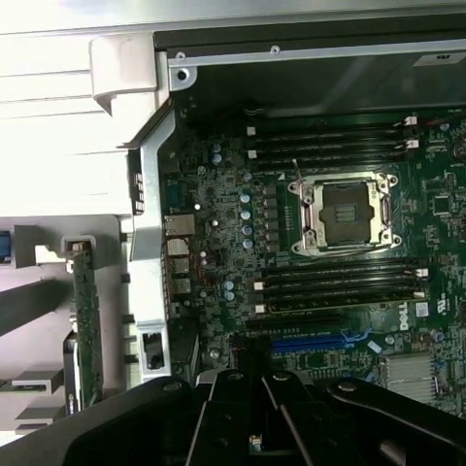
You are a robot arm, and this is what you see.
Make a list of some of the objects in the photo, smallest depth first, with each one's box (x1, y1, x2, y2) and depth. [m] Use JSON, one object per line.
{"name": "blue plastic part", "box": [166, 184, 181, 208], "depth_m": 0.339}
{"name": "silver CPU socket", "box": [287, 172, 402, 257], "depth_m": 0.348}
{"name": "blue plastic part", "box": [272, 328, 372, 353], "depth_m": 0.349}

